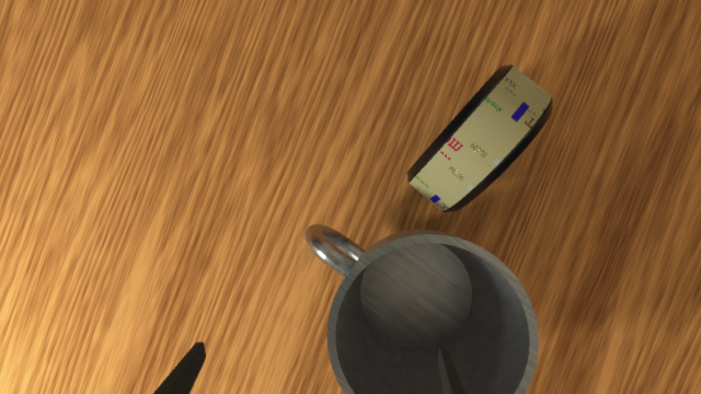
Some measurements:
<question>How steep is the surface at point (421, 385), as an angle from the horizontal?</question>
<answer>86°</answer>
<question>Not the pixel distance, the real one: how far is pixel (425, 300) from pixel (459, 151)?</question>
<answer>12 cm</answer>
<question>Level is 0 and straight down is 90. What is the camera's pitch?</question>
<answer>85°</answer>
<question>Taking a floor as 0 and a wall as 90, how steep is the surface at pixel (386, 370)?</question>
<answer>86°</answer>
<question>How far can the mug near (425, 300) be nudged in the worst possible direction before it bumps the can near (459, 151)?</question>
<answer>1 cm</answer>
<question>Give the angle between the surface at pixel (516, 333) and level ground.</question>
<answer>89°</answer>
